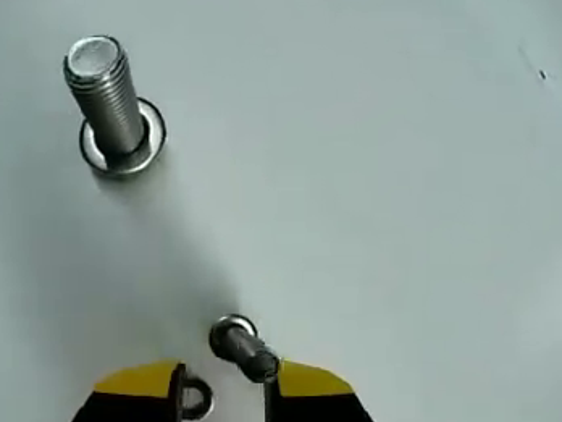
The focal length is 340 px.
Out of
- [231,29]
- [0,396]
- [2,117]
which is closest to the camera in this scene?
[0,396]

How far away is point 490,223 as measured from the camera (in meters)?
0.186

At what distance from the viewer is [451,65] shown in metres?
0.213

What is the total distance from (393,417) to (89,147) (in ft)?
0.621

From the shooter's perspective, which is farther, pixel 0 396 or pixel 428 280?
pixel 428 280

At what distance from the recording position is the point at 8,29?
135 millimetres

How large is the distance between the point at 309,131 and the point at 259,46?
5.6 cm

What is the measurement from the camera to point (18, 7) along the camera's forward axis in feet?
0.460

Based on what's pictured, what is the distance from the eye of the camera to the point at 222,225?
14.2 centimetres

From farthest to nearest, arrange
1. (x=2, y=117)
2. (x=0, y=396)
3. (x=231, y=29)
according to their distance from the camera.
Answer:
(x=231, y=29) → (x=2, y=117) → (x=0, y=396)

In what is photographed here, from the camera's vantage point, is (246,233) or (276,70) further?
(276,70)

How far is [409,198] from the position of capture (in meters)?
0.171

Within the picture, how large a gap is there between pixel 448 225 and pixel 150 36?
191 mm

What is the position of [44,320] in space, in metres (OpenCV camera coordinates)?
(-0.097, 0.047, 0.112)

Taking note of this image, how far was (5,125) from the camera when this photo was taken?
0.125 metres

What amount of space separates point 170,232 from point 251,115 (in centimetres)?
6.7

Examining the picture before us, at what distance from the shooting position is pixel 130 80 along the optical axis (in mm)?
91

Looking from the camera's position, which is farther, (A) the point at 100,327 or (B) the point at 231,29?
(B) the point at 231,29

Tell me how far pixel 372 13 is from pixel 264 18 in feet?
0.271

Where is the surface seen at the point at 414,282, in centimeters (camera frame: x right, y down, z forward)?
(6.8, 3.5, 16.1)

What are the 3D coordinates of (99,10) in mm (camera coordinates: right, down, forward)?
(-99, -119, 153)

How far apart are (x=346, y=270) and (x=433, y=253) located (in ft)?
0.178

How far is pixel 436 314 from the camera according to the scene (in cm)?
16.1
